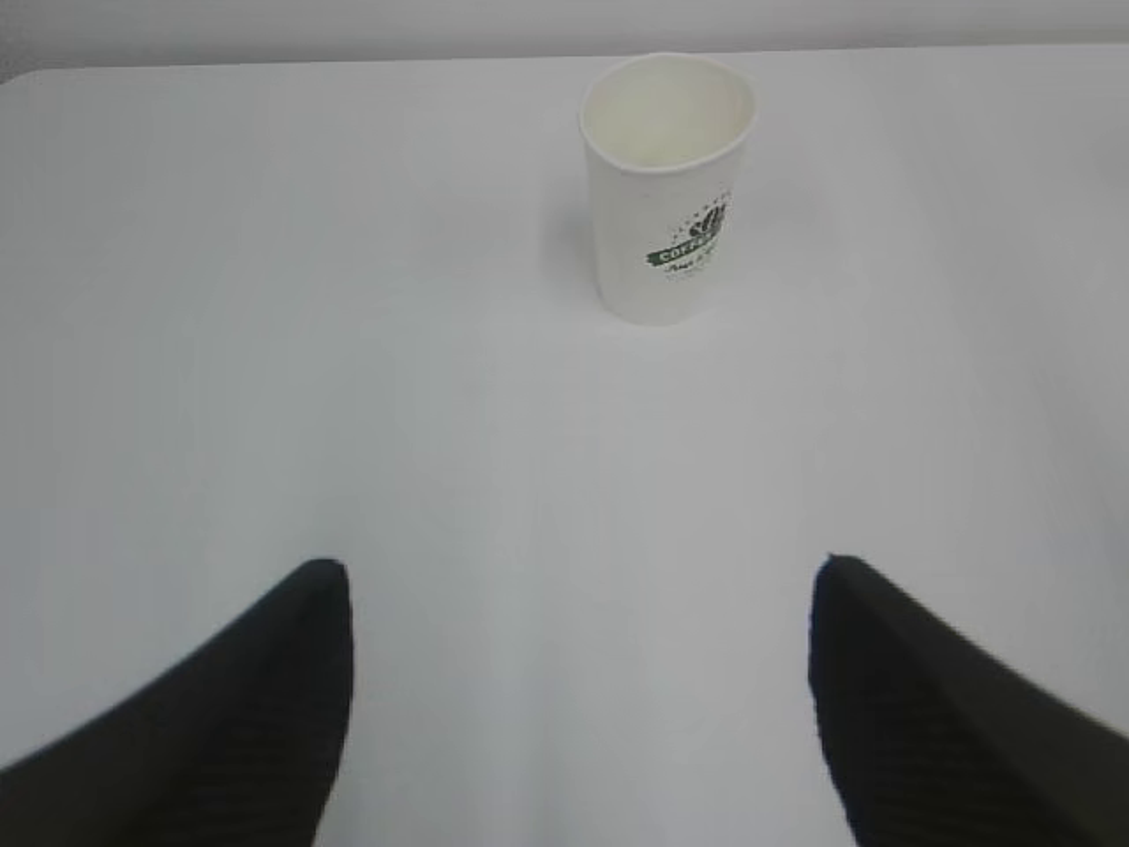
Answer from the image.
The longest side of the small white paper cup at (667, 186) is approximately 0.131 metres.
